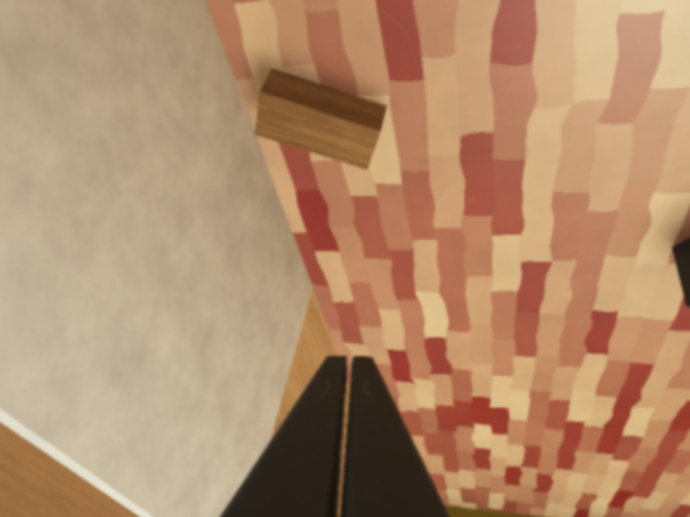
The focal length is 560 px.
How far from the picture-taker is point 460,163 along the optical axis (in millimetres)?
331

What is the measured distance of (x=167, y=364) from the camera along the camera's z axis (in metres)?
0.646

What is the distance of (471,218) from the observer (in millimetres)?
362

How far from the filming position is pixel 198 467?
28.08 inches

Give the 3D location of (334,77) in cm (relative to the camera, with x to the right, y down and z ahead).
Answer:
(-0.6, -9.8, 30.4)

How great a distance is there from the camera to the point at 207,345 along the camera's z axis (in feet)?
2.415

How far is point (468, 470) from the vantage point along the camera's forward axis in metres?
0.681

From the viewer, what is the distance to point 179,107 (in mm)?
671

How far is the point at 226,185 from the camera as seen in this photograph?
30.95 inches

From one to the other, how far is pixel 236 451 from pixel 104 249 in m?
0.408

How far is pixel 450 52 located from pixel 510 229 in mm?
130

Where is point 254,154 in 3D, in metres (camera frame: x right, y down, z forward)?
(-0.141, -0.162, 0.876)
